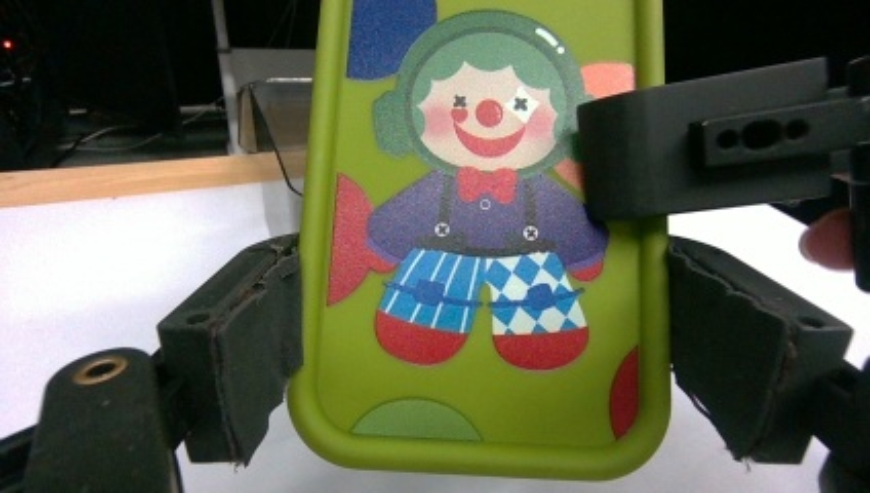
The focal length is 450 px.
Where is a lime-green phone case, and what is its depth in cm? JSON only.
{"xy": [485, 370], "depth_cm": 9.8}
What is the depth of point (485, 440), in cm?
9.6
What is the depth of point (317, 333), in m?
0.101
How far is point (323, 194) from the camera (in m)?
0.105
